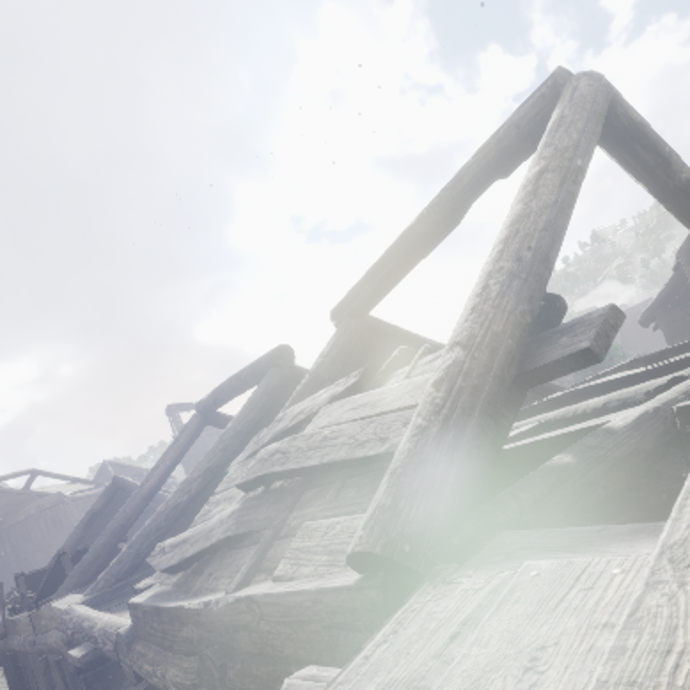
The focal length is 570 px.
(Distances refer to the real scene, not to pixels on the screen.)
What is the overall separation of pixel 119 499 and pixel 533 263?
71.4 ft

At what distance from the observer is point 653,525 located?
166 centimetres

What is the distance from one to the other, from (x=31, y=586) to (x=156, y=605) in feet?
49.3

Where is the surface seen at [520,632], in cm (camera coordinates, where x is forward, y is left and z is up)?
(136, -46, -75)

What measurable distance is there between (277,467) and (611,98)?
182 inches

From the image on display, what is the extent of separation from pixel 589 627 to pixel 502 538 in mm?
907

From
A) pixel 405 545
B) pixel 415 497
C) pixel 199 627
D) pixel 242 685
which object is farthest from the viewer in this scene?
pixel 199 627

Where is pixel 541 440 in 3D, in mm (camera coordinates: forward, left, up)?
(4404, -1611, -785)

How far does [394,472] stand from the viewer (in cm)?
262

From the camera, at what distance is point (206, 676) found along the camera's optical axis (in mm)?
3848

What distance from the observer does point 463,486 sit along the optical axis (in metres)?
2.54

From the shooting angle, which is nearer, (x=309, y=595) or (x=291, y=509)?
(x=309, y=595)

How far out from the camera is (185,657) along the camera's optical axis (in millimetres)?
4369

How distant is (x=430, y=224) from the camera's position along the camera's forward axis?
7331mm

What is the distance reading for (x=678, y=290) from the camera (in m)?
21.8

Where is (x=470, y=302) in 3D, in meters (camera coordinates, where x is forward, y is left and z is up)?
(3.45, -0.78, 0.25)

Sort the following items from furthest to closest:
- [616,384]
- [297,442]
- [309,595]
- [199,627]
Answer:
[616,384], [297,442], [199,627], [309,595]

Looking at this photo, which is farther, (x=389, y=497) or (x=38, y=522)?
(x=38, y=522)

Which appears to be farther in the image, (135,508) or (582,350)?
(135,508)

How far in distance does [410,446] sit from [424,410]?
24 centimetres

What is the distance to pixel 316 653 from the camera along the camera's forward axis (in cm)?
275

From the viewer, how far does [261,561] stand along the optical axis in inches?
156

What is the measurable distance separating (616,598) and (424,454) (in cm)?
138
